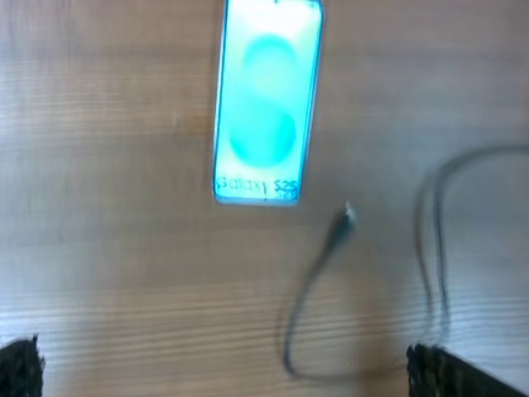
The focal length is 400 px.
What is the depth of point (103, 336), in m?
0.34
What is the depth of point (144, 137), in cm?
29.6
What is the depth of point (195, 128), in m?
0.30
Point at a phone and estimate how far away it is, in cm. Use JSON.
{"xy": [270, 51], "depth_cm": 28.7}
